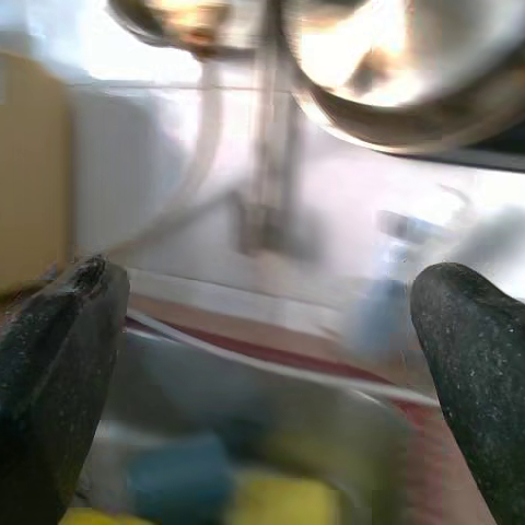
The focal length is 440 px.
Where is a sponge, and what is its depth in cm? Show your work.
Location: (269, 498)
Endpoints: (235, 497), (337, 497)
Apparent size = 337 - 235 = 102 px
Actual size ~ 9.9 cm
Depth = focal length * actual size / apparent size = 440 * 9.9 / 102 = 42.7 cm
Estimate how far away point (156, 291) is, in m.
0.570
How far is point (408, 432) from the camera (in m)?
0.360
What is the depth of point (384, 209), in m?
0.457
